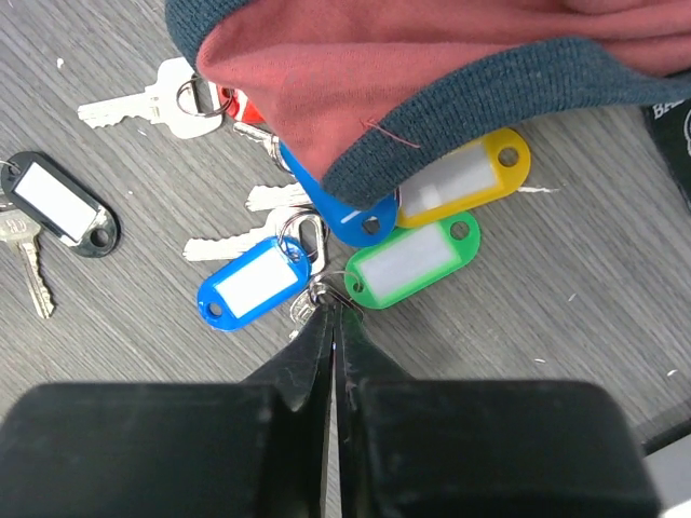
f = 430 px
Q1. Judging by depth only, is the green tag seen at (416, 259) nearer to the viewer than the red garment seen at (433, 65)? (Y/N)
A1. N.

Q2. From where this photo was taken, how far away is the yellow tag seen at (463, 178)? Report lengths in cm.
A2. 13.0 cm.

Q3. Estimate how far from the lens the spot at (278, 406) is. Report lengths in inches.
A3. 1.6 in.

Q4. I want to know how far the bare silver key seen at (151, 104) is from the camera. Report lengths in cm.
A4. 14.3 cm.

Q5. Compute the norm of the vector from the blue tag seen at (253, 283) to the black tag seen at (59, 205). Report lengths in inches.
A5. 3.1 in.

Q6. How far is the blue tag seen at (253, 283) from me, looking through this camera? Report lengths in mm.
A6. 151 mm.

